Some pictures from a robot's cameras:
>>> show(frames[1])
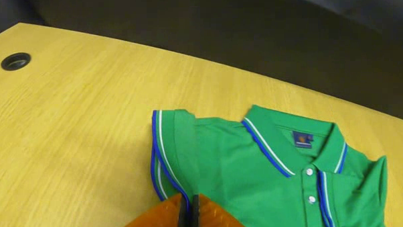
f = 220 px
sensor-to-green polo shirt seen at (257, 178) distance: 22.1 centimetres
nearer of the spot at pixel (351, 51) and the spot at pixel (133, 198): The spot at pixel (133, 198)
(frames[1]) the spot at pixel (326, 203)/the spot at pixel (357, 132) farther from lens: The spot at pixel (357, 132)
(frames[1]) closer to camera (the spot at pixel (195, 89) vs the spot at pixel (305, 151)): The spot at pixel (305, 151)
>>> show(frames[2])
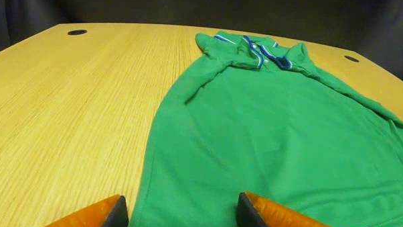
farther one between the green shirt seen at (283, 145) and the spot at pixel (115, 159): The green shirt seen at (283, 145)
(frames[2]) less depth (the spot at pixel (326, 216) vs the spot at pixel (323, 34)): The spot at pixel (326, 216)
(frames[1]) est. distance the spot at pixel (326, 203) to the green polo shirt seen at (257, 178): 9.7 centimetres
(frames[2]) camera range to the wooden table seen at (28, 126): 16.9 centimetres
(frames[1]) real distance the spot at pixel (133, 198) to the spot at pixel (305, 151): 22.6 centimetres
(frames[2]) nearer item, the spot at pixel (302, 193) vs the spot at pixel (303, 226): The spot at pixel (303, 226)
